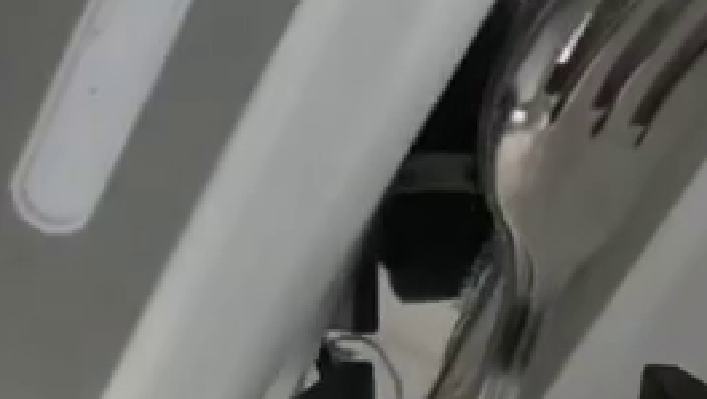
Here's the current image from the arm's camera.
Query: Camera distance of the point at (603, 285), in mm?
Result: About 124 millimetres.
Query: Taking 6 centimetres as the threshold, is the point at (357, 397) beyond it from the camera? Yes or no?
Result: Yes.
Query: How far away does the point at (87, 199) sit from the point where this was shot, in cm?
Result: About 12.2 centimetres.
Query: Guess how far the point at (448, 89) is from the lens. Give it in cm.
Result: About 11.7 centimetres.
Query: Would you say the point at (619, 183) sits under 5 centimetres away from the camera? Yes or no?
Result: No.
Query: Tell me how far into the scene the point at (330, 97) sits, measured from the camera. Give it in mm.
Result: About 116 millimetres.
